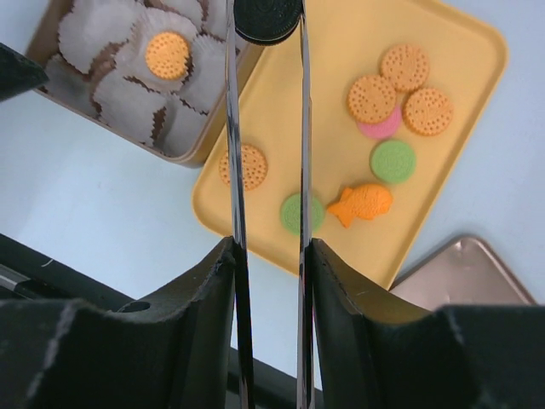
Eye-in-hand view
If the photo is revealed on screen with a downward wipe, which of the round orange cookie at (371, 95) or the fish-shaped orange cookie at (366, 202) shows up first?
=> the round orange cookie
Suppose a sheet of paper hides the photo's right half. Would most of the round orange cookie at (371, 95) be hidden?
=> yes
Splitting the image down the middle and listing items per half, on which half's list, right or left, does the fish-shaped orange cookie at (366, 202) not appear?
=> left
